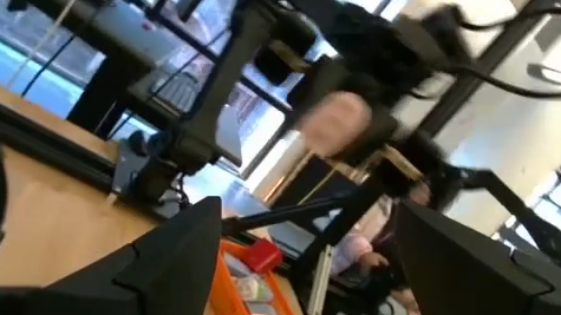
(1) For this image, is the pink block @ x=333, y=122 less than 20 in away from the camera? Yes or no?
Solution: yes
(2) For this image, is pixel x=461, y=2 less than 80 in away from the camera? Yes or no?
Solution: no
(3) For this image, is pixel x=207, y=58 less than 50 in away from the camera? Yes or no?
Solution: no
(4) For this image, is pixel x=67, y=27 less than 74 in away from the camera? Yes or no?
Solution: yes
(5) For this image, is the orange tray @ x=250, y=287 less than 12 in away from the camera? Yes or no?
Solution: no
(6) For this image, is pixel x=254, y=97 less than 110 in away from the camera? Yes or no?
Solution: no
